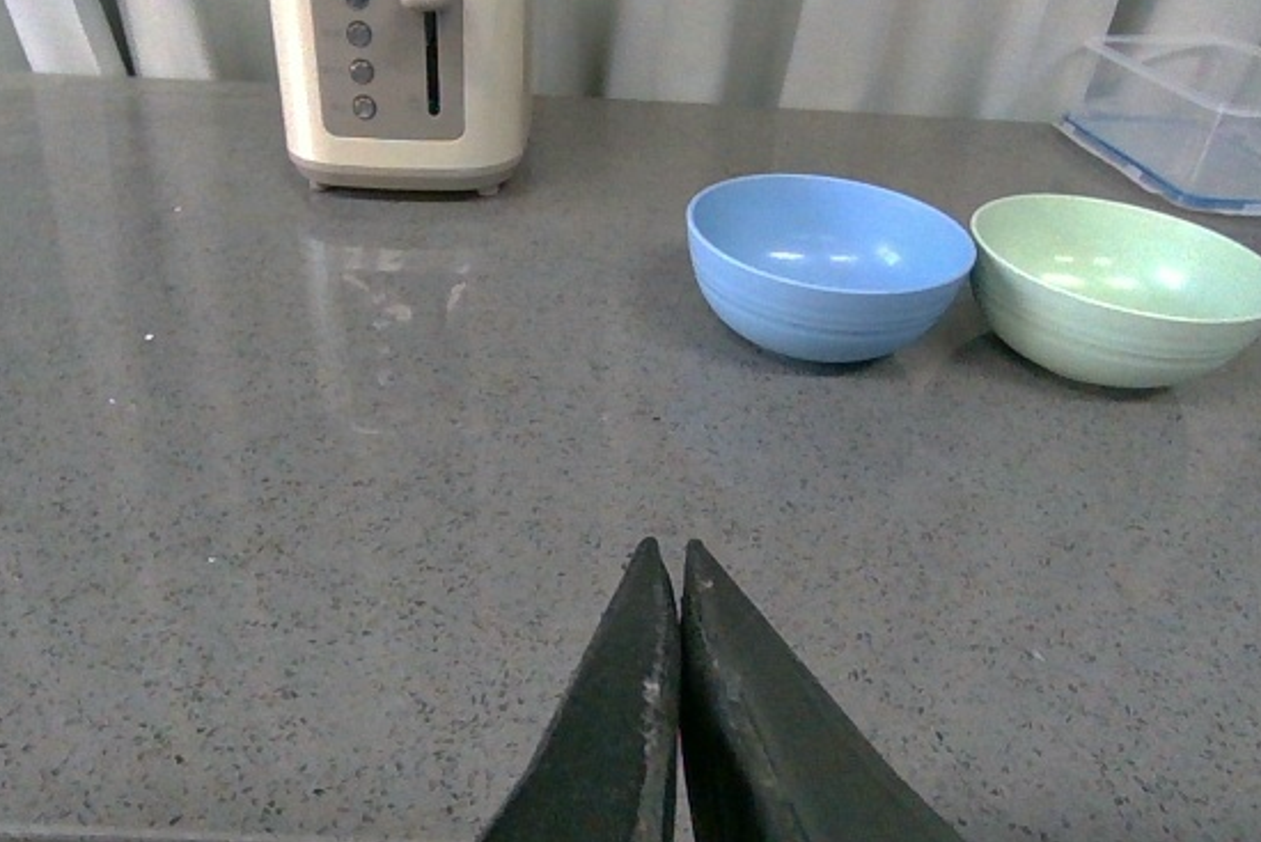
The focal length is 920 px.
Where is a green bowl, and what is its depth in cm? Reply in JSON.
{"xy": [1126, 287], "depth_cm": 46.2}
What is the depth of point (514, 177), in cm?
62.2
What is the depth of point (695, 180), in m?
0.635
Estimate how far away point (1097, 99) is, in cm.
73.4
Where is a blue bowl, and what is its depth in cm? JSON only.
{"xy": [828, 264], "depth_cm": 47.9}
